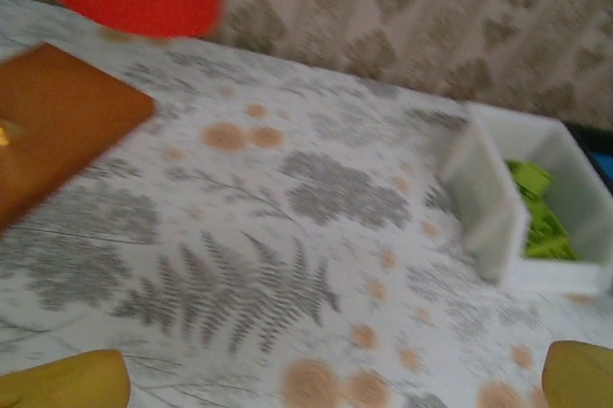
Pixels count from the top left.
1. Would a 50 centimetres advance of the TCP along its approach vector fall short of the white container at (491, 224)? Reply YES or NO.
NO
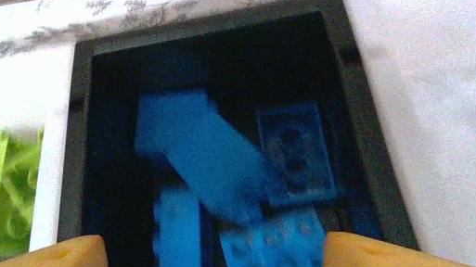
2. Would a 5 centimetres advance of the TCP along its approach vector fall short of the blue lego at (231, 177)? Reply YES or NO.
YES
